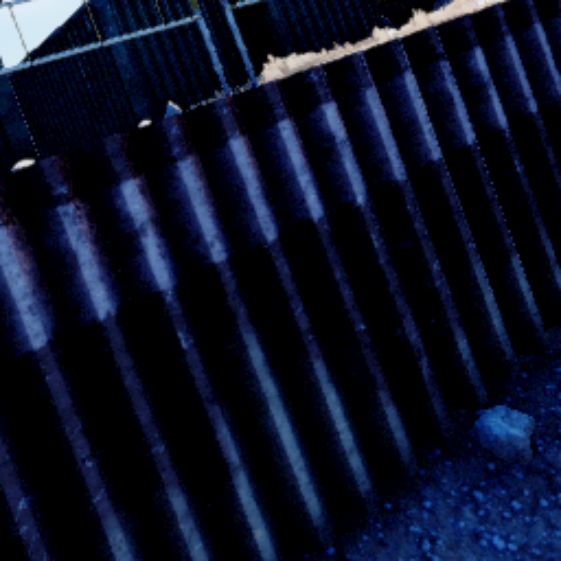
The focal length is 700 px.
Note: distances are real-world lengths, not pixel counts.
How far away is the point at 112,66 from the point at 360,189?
652 cm

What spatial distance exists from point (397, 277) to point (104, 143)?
2.96 metres

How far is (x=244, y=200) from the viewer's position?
573cm

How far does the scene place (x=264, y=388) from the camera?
5.82m

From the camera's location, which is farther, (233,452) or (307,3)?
(307,3)

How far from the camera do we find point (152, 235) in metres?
5.29

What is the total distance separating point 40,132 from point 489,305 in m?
10.5

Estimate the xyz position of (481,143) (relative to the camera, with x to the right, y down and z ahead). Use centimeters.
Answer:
(204, -146, 722)

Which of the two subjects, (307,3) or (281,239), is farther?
(307,3)

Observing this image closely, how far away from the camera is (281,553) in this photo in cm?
602

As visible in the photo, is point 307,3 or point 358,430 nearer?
point 358,430

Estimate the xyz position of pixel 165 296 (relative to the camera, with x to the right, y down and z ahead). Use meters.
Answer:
(-0.88, 0.08, 5.37)

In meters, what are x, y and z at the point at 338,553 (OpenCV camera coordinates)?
(0.43, 2.09, 6.11)

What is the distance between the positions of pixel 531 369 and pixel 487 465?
1.25 meters

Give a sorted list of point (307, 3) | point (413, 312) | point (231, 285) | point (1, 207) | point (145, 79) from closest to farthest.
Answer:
point (1, 207)
point (231, 285)
point (413, 312)
point (145, 79)
point (307, 3)

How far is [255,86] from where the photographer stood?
6.16 m

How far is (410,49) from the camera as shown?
675cm

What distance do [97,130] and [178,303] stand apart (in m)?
7.96

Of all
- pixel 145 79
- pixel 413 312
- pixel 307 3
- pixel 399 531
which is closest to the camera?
pixel 399 531

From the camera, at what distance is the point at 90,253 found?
507cm

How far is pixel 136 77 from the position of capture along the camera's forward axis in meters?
11.0

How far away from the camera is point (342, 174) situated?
621cm

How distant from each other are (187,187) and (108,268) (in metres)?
0.87
